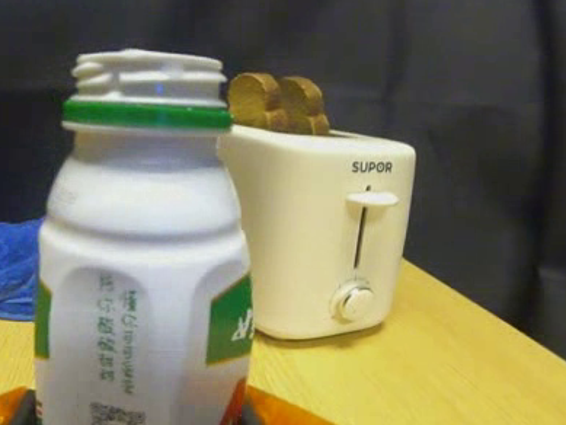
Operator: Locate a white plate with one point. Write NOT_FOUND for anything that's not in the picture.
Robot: NOT_FOUND
Operator: closer one? the white toaster at pixel column 329, row 242 / point column 92, row 93
Tell me briefly. Write NOT_FOUND for anything that's not in the picture.
Robot: Point column 92, row 93 is the nearer one.
